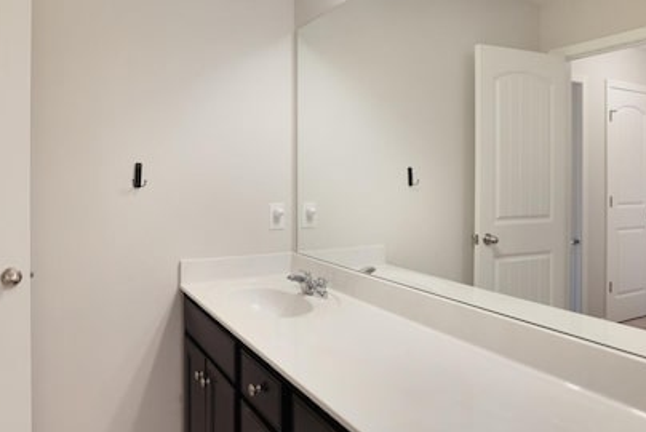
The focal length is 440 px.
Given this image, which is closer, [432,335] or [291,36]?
[432,335]

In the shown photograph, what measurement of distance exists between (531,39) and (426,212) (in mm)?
636

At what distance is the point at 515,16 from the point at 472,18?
148 mm

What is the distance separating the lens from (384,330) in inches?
58.1

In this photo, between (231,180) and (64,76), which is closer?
(64,76)

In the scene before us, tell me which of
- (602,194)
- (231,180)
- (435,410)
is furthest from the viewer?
(231,180)

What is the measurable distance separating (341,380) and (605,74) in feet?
3.21

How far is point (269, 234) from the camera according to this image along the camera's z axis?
213 centimetres

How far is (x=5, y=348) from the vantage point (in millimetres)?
1408

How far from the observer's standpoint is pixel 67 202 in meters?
1.61

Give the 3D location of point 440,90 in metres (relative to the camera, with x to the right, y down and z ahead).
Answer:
(0.39, -0.44, 1.58)

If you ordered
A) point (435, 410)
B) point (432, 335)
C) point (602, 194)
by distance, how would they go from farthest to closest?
point (432, 335)
point (602, 194)
point (435, 410)

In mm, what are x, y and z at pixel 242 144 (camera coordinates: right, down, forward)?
(-382, -332, 1998)

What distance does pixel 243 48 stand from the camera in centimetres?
197

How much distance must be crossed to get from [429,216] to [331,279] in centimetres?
53

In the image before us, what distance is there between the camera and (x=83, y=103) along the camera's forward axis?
1610 mm

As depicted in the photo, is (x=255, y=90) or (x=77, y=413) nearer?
(x=77, y=413)

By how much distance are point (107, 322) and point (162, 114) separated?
0.89m

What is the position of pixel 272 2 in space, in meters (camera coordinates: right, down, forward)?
(-0.25, -1.02, 2.04)

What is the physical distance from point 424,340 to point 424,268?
1.01ft

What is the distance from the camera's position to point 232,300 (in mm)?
1741

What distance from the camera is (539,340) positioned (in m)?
1.21

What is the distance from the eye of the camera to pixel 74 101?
1.59m
